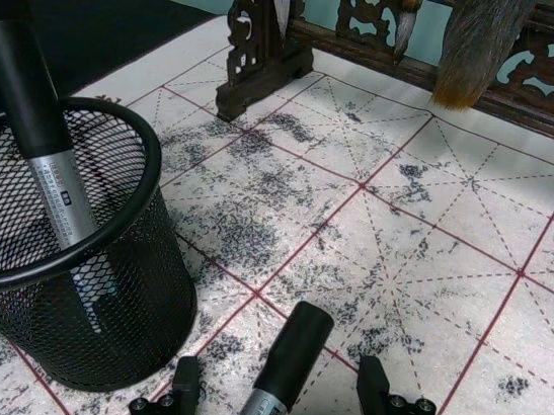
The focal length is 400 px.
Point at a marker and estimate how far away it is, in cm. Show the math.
Position in the image: (295, 351)
Edge pixels: (257, 377), (297, 397)
Size in the image = sqrt((297 - 257)^2 + (397 - 377)^2) = 45 px
Actual size ≈ 1.9 cm
Depth = focal length * actual size / size in the image = 400 * 1.9 / 45 = 16.9 cm
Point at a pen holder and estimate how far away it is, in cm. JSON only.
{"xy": [0, 278], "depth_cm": 10.6}
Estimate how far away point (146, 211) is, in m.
0.13
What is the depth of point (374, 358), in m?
0.17
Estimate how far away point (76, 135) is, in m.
0.17
